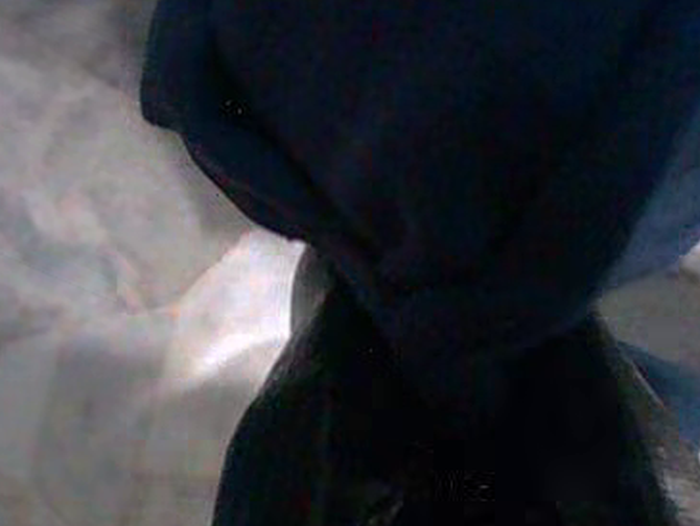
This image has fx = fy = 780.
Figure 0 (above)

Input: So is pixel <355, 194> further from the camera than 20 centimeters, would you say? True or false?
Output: false
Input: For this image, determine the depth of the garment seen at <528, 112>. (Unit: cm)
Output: about 5.8 centimeters
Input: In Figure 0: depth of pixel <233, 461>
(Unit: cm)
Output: about 6.1 centimeters
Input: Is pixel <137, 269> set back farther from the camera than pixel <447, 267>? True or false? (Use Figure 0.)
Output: true
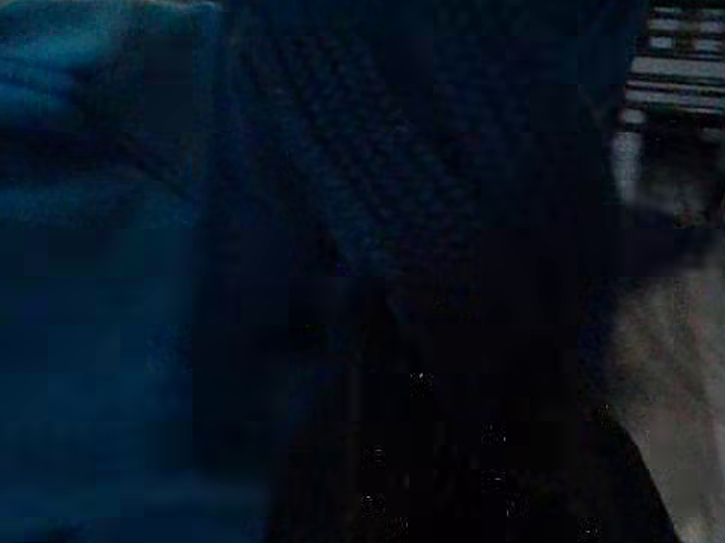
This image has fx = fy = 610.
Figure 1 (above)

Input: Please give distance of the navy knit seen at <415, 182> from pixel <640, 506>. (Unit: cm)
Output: about 4.0 centimeters
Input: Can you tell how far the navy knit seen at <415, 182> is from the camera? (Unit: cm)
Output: about 6.2 centimeters
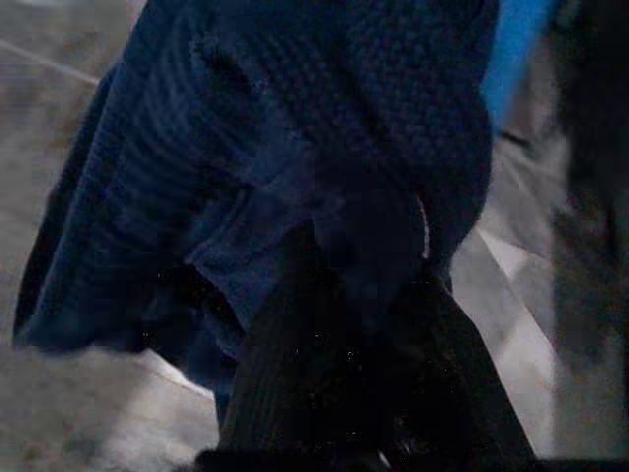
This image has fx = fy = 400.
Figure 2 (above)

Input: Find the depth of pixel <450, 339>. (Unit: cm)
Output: about 5.8 centimeters
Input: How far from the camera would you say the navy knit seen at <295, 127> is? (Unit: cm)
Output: about 5.9 centimeters
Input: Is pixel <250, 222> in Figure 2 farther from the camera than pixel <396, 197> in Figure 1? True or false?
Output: true
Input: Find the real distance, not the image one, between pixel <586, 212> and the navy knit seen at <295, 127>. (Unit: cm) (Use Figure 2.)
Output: about 117.0 centimeters
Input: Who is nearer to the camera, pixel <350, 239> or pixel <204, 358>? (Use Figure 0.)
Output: pixel <350, 239>
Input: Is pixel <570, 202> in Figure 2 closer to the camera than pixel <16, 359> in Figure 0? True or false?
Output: false
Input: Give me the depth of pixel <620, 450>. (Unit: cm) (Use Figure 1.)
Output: about 6.4 centimeters
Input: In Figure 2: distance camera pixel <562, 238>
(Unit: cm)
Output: about 95.2 centimeters
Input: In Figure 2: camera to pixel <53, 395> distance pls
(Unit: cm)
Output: about 63.7 centimeters
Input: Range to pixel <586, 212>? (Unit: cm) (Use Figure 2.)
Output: about 100.3 centimeters
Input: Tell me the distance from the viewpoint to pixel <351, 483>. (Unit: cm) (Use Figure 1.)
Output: about 5.9 centimeters
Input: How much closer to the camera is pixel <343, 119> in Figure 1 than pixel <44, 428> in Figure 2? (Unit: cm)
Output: 54.9 centimeters
